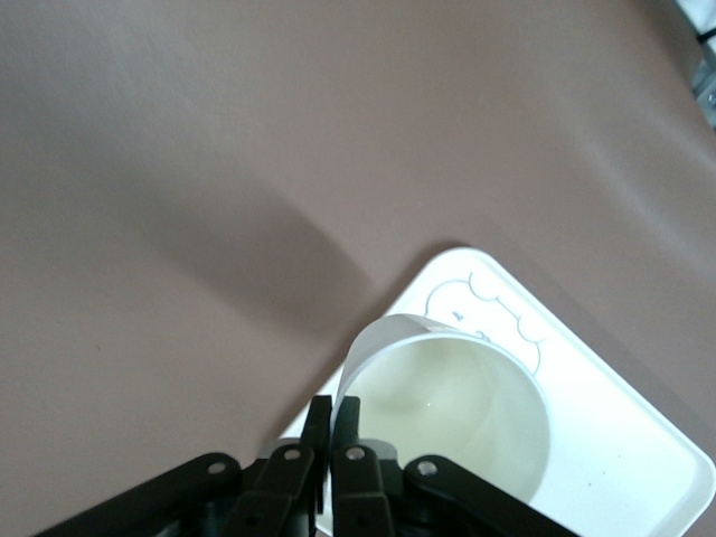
[request] What distance separates the tray at (638,459) from the camera?
[reply] about 341 millimetres
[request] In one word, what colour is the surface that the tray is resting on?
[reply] Brown
[request] How long would a straight line from the cup at (459,414) to the tray at (638,459) be?
[reply] about 239 millimetres
[request] Depth check: which is nearer the camera, the surface at (558,225) or the cup at (459,414)?
[reply] the cup at (459,414)
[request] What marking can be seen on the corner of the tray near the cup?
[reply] There is a simple line drawing with a curvy, scalloped outline.
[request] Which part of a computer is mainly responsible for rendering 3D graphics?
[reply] The graphics card (GPU)
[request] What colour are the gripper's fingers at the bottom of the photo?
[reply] Black
